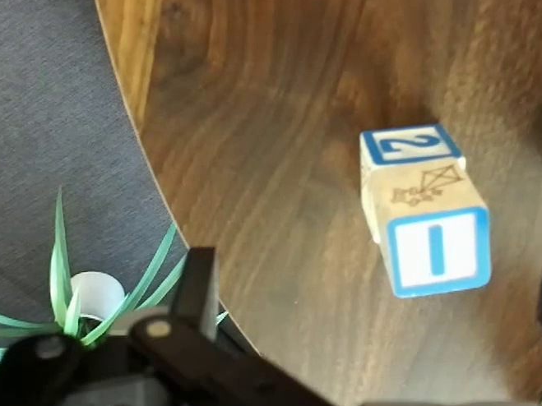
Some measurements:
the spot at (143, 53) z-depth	8.1 in
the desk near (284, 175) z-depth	9.1 in
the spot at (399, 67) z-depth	8.4 in
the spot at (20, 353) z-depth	4.1 in
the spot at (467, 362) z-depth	11.2 in
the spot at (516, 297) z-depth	10.5 in
